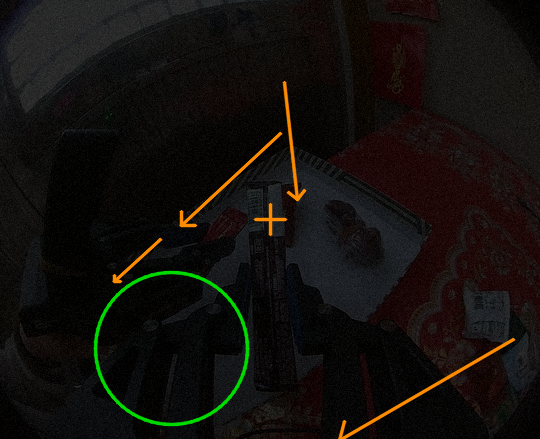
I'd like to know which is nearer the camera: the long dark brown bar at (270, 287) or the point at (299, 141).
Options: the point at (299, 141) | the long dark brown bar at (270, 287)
the long dark brown bar at (270, 287)
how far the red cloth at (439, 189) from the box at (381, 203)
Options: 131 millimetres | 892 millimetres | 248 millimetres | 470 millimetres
131 millimetres
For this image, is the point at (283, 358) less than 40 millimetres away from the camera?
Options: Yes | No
No
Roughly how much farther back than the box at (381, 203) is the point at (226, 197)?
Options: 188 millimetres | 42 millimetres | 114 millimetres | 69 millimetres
69 millimetres
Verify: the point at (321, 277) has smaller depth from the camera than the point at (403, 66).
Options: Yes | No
Yes
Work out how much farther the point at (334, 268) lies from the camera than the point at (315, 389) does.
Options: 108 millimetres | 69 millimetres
69 millimetres
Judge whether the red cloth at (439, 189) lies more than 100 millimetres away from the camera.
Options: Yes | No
Yes
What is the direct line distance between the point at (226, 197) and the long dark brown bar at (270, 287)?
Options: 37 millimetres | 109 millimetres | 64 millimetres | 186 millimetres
186 millimetres
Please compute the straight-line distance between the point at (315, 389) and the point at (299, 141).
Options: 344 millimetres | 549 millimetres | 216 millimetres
549 millimetres
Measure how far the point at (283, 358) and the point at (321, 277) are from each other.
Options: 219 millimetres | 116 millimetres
116 millimetres
